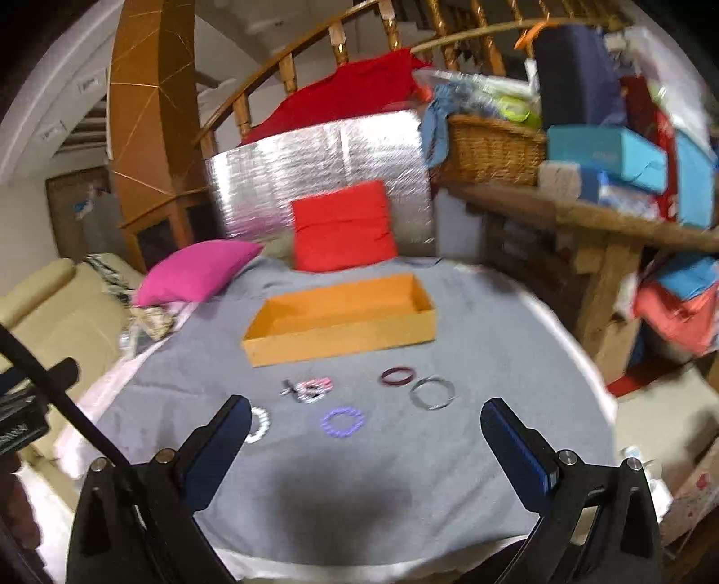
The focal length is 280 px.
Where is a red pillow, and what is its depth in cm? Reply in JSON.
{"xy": [340, 227], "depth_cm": 105.0}
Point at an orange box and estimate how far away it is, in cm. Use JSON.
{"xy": [310, 313], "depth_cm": 66.4}
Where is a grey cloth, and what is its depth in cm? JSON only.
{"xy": [418, 485], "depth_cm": 27.7}
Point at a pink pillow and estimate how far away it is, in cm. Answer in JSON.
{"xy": [196, 272], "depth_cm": 71.6}
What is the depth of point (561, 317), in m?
0.68
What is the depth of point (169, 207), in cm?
91.0
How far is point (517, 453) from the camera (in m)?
0.07
